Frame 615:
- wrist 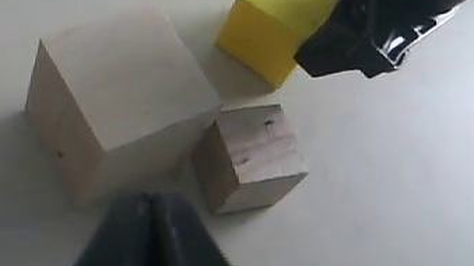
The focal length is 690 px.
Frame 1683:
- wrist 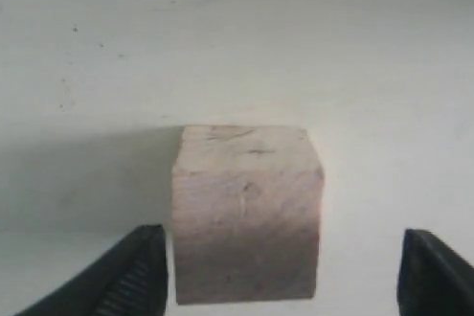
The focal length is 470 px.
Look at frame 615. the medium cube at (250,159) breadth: 68mm
